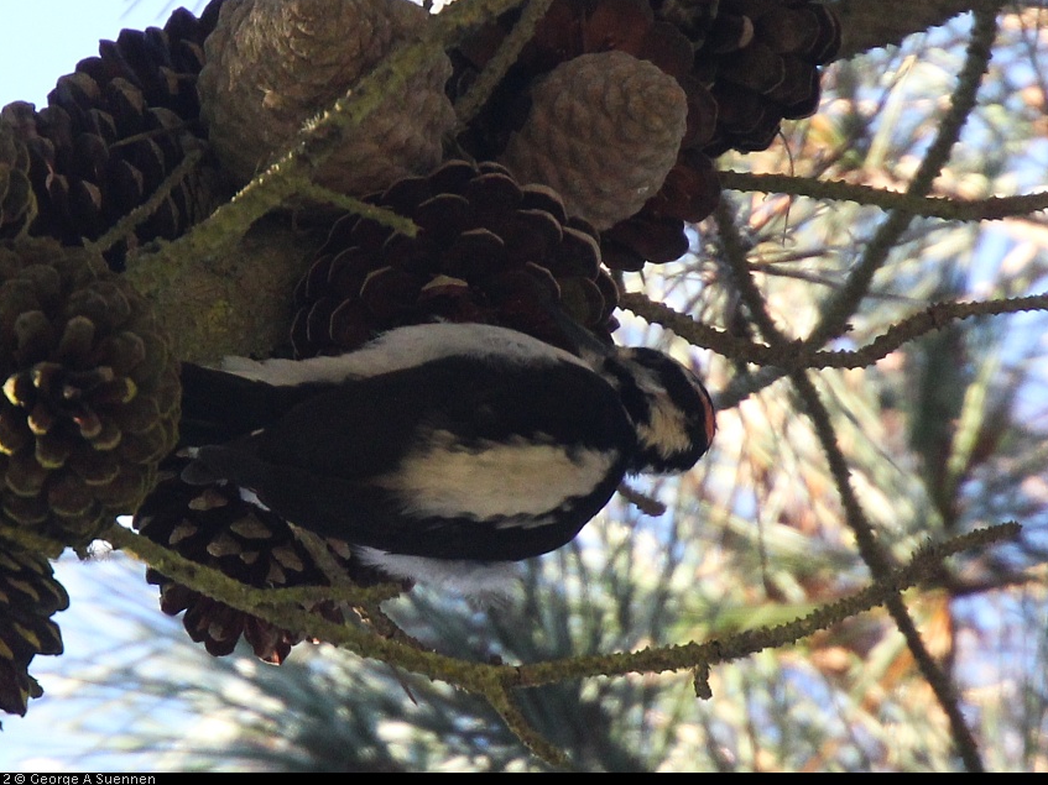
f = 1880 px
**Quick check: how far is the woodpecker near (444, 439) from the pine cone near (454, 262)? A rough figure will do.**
About 0.05 metres

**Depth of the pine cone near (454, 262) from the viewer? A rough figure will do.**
About 0.56 metres

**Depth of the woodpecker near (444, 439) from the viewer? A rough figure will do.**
About 0.57 metres

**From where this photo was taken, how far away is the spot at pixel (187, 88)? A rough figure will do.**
About 0.58 metres

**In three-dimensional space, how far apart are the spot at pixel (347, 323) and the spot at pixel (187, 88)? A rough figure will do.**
About 0.09 metres

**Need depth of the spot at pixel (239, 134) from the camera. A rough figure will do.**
About 0.56 metres

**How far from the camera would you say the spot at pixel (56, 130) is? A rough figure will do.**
About 0.55 metres

